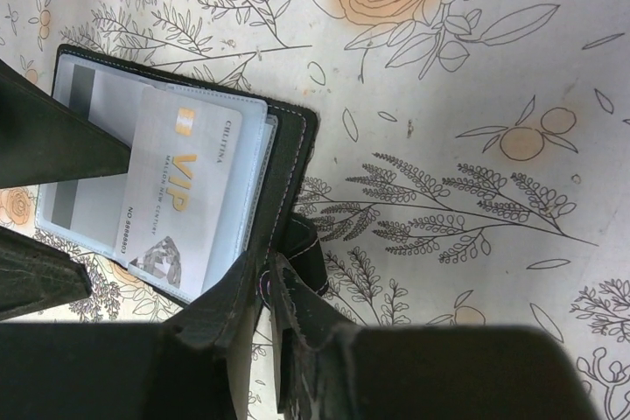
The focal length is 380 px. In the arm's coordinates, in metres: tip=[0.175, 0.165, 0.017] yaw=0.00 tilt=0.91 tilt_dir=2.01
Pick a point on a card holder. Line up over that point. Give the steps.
Card holder: at (290, 127)
Spot straight below the gripper: (265, 259)
Gap right in the image ≈ 0.008 m
Gap up in the image ≈ 0.052 m
Image right, in the arm's axes = (cos(yaw), sin(yaw)) = (cos(0.00), sin(0.00)) = (1.000, 0.000)
Image up, in the arm's axes = (-sin(yaw), cos(yaw)) = (0.000, 1.000)
Move = gap right * image right + gap up * image up = 0.008 * (1.000, 0.000) + 0.052 * (0.000, 1.000) = (0.008, 0.052) m
Goal = tip + move = (0.175, 0.165) + (0.008, 0.052) = (0.183, 0.217) m
Distance to move = sqrt(0.008^2 + 0.052^2) = 0.053 m
Lined up already (within 0.02 m)? 0.053 >= 0.02, so no
